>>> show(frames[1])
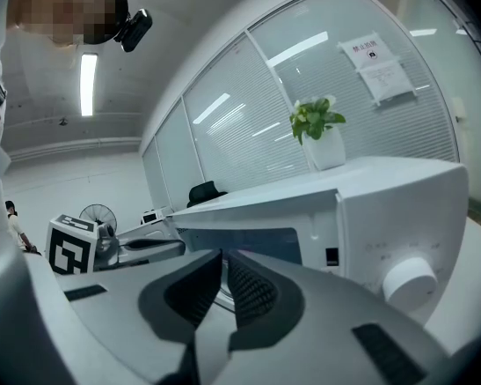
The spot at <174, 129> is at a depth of 1584 mm.
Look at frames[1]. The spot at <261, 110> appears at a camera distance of 908 mm.
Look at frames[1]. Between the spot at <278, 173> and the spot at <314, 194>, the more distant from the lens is the spot at <278, 173>.
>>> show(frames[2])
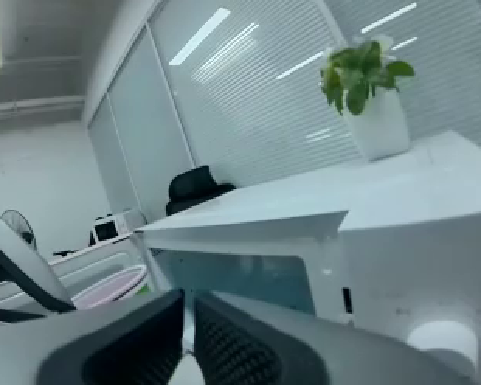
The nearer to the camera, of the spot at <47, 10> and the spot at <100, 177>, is the spot at <47, 10>.
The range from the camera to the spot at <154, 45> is 1416 mm.
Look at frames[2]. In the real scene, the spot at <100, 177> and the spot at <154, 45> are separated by 2203 mm, point to point.
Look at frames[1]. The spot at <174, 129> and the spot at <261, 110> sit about 1296 mm from each other.
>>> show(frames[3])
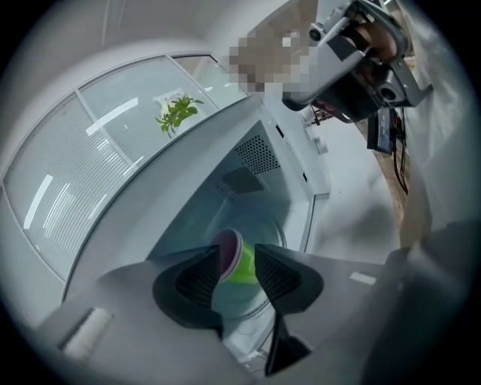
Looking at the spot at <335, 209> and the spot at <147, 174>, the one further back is the spot at <335, 209>.
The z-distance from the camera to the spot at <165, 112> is 199 mm.
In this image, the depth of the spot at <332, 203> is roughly 208 mm.
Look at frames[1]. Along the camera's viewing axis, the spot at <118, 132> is 2183 mm out.
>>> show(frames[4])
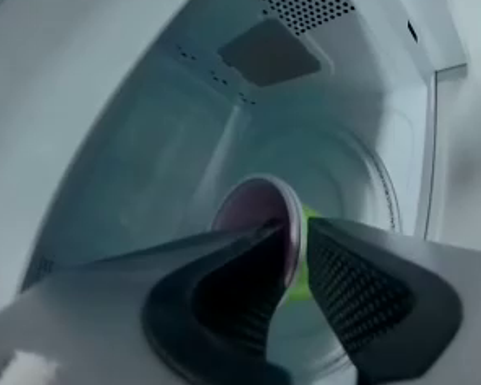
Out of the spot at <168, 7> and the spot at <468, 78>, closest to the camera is the spot at <168, 7>.
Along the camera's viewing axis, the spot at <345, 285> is 88 mm out.
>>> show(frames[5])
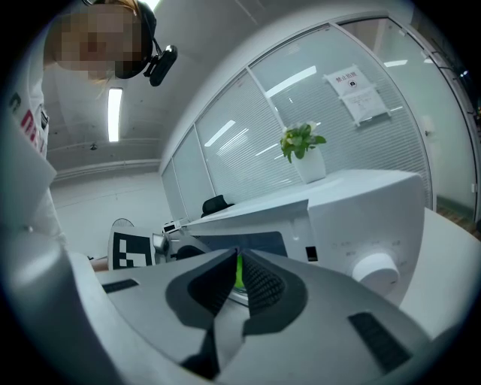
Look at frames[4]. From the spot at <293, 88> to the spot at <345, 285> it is 215 mm.
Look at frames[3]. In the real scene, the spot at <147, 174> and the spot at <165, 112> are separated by 248 mm, point to point.
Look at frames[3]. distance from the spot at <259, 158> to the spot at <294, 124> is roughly 80 mm
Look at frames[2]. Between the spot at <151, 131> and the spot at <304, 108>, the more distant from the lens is the spot at <151, 131>.
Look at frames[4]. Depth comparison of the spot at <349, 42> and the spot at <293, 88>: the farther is the spot at <293, 88>.
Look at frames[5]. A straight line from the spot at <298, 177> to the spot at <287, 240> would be 848 mm long.
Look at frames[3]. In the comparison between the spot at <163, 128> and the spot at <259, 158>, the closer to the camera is the spot at <259, 158>.
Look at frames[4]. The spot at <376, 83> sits 178 mm from the camera.
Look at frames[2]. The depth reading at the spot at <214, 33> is 1104 mm.
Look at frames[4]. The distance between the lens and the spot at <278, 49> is 193 mm.
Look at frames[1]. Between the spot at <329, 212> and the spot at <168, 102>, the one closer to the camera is the spot at <329, 212>.
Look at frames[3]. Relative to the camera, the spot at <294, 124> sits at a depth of 153 mm.
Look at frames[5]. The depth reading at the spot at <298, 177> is 853 mm.
